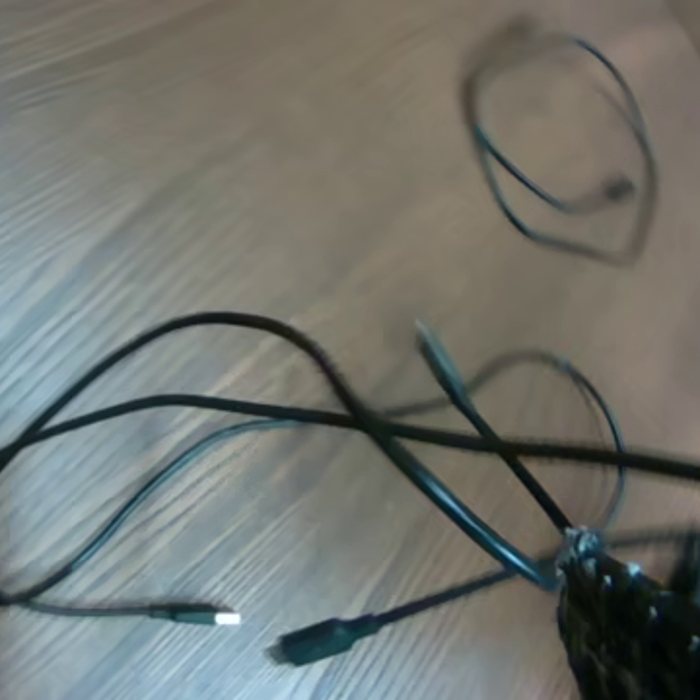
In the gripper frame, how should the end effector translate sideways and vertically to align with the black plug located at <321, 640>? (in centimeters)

3.8 centimeters right, then 26.3 centimeters down

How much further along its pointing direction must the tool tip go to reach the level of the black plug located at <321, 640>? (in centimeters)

20.3 centimeters

